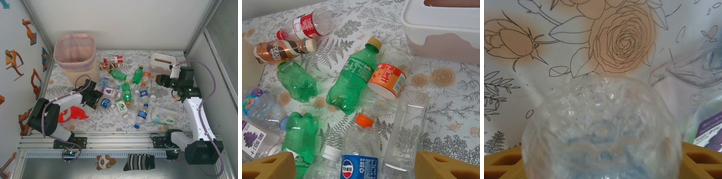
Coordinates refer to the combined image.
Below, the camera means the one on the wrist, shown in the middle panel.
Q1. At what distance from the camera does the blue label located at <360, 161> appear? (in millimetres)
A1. 263

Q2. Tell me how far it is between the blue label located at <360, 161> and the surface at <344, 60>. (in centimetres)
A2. 24.5

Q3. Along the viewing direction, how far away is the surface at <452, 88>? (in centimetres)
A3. 32.0

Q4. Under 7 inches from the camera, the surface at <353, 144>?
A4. No.

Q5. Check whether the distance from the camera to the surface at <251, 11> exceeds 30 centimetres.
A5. Yes.

